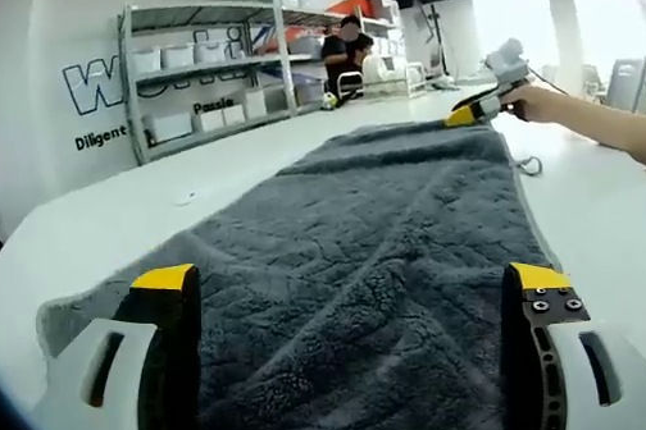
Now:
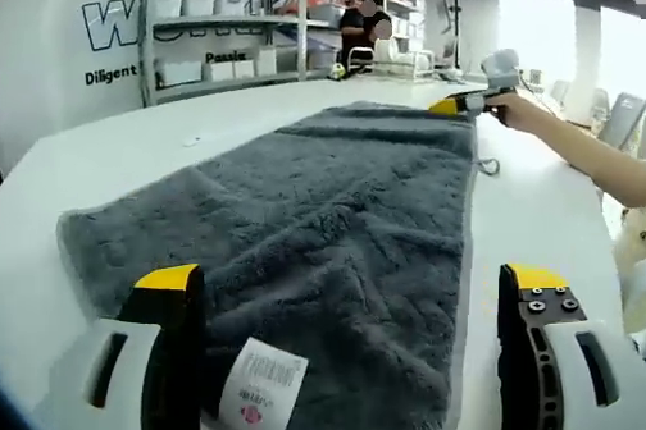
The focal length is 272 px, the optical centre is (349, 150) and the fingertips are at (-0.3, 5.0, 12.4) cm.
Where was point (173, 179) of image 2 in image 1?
[166, 250]
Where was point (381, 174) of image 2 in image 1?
[423, 204]
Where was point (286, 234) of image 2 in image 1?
[327, 319]
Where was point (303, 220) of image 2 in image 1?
[344, 291]
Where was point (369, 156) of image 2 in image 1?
[394, 184]
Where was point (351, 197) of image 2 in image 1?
[401, 245]
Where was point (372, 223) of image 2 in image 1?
[434, 272]
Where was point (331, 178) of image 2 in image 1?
[360, 221]
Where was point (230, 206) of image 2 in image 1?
[241, 282]
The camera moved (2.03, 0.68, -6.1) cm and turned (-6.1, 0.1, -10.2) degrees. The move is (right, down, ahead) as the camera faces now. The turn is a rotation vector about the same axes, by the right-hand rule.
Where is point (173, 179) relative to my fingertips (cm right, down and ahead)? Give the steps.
Same point in image 1: (166, 250)
Lens distortion: too large to triangulate
Depth ~ 26.9 cm
Right of the camera ~ -20.6 cm
Down from the camera ~ 3.5 cm
Offset = (right, down, depth) - fingertips = (-20.6, 3.5, 26.9) - (-0.3, 5.0, 12.4) = (-20.3, -1.5, 14.5) cm
Would the fingertips close on that exact spot? no
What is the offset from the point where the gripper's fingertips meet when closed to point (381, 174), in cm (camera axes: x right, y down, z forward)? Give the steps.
Same point in image 1: (423, 204)
Lens distortion: small
Corrected for the turn = (423, 204) rotated by (6.1, -0.1, 10.2) degrees = (413, 186)
Shift in x = 413 - 381 = 32 px
Pixels from centre = 413 - 349 = 64 px
Depth = (focal length * move right - pixels from centre * move ahead) / shift = (272 * 2.03 - 64 * (-6.1)) / 32 = (552.16 - (-390.4)) / 32 = 942.56 / 32 = 29.5 cm
Right of the camera = (x - centre x) * depth / focal length = (381 - 349) * 29.5 / 272 = 3.5 cm
Down from the camera = (y - centre y) * depth / focal length = (174 - 150) * 29.5 / 272 = 2.6 cm
Offset = (right, down, depth) - fingertips = (3.5, 2.6, 29.5) - (-0.3, 5.0, 12.4) = (3.8, -2.4, 17.1) cm
Would the fingertips close on that exact spot? no
